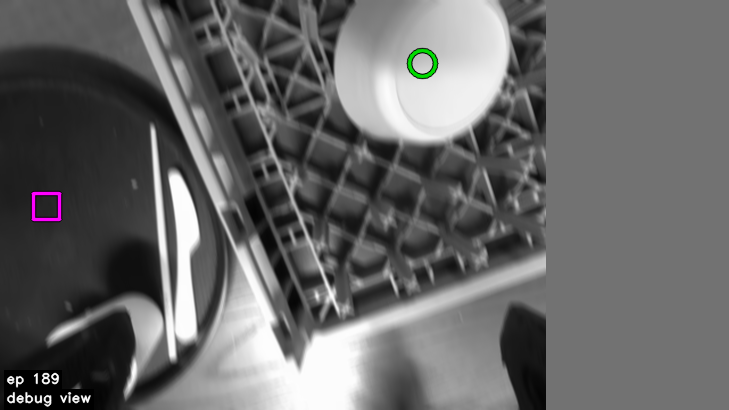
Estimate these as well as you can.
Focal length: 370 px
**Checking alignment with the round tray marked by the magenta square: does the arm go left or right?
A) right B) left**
B) left

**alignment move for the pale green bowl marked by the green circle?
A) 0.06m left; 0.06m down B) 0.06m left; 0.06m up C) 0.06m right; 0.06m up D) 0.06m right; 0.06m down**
C) 0.06m right; 0.06m up

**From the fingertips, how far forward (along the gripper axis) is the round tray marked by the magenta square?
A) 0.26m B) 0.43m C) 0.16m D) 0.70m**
A) 0.26m

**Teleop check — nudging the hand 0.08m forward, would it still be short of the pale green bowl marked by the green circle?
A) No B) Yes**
B) Yes

